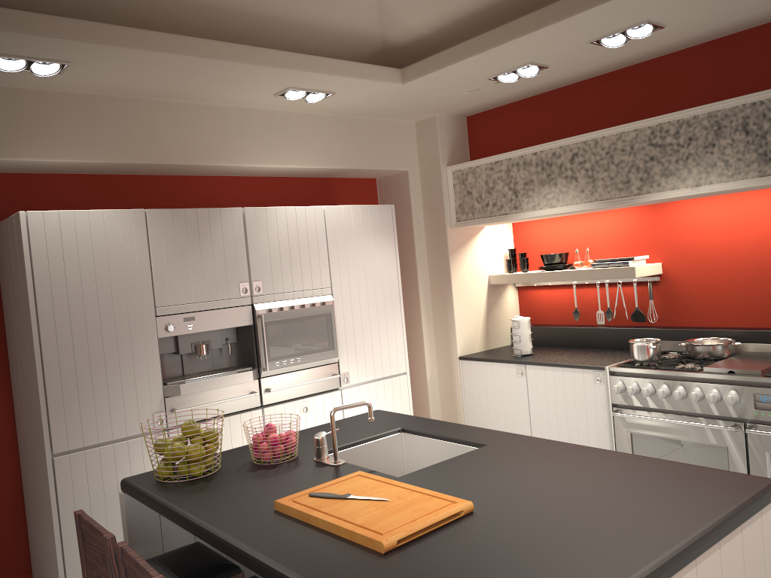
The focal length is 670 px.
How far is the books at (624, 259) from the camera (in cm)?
498.3
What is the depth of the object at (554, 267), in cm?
547.8
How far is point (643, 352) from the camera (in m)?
4.342
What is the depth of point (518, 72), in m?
4.335
